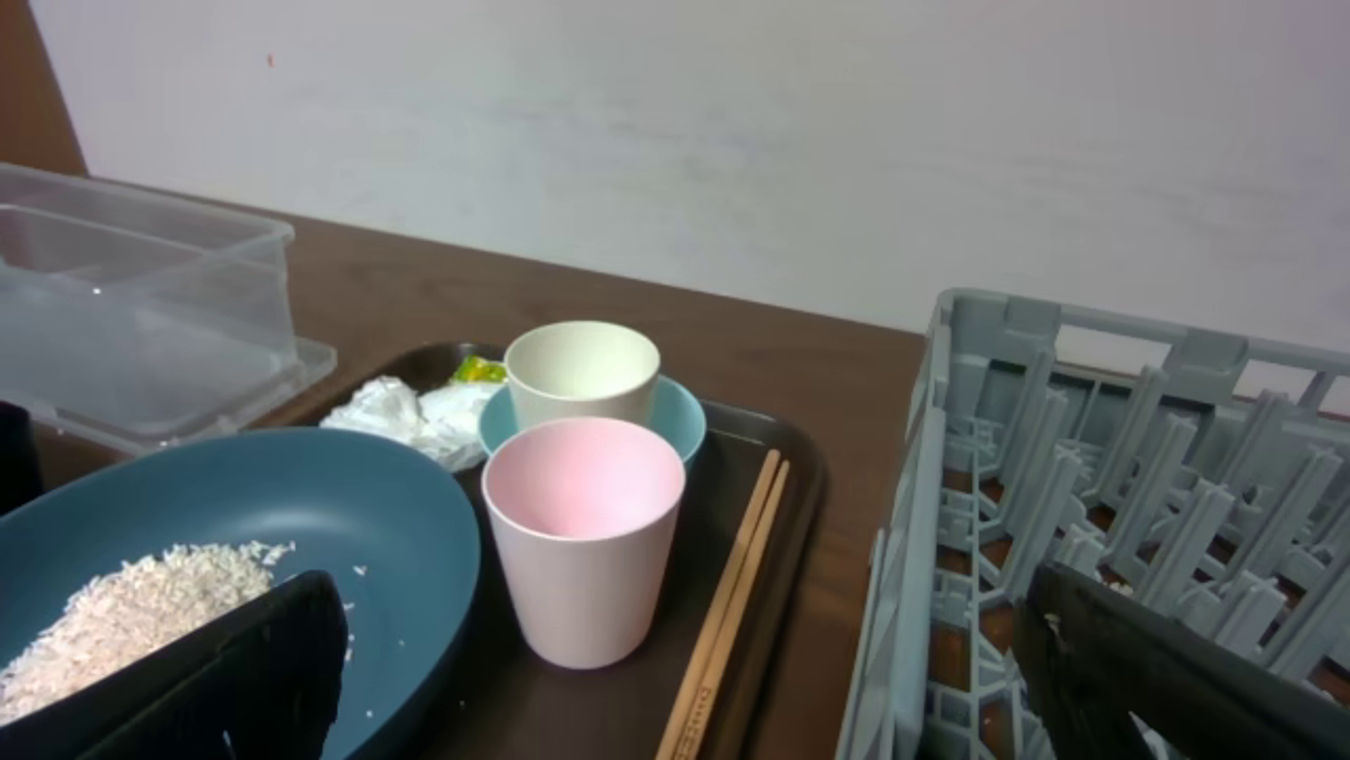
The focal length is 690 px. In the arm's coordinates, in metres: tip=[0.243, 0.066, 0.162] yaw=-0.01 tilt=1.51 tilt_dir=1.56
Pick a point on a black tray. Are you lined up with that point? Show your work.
Black tray: at (517, 708)
Going straight down, the gripper lands: below the picture
Gap right in the picture: about -0.055 m
Gap up in the picture: about 0.106 m
Picture right, in the arm's axes = (cos(yaw), sin(yaw)) = (cos(-0.01), sin(-0.01)) = (1.000, -0.010)
Picture up, in the arm's axes = (-sin(yaw), cos(yaw)) = (0.010, 1.000)
Move = gap right * picture right + gap up * picture up = -0.055 * (1.000, -0.010) + 0.106 * (0.010, 1.000) = (-0.054, 0.107) m
New position = tip + move = (0.243, 0.066) + (-0.054, 0.107) = (0.189, 0.173) m
Distance to move = sqrt((-0.054)^2 + 0.107^2) = 0.120 m
Lined up (within 0.02 m)? 0.120 >= 0.02, so no
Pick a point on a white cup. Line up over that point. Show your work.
White cup: at (583, 366)
Going straight down, the gripper lands: below the picture
Gap right in the picture: about -0.045 m
Gap up in the picture: about 0.252 m
Picture right, in the arm's axes = (cos(yaw), sin(yaw)) = (cos(-0.01), sin(-0.01)) = (1.000, -0.010)
Picture up, in the arm's axes = (-sin(yaw), cos(yaw)) = (0.010, 1.000)
Move = gap right * picture right + gap up * picture up = -0.045 * (1.000, -0.010) + 0.252 * (0.010, 1.000) = (-0.042, 0.252) m
New position = tip + move = (0.243, 0.066) + (-0.042, 0.252) = (0.201, 0.318) m
Distance to move = sqrt((-0.042)^2 + 0.252^2) = 0.255 m
Already lined up (within 0.02 m)? 0.255 >= 0.02, so no
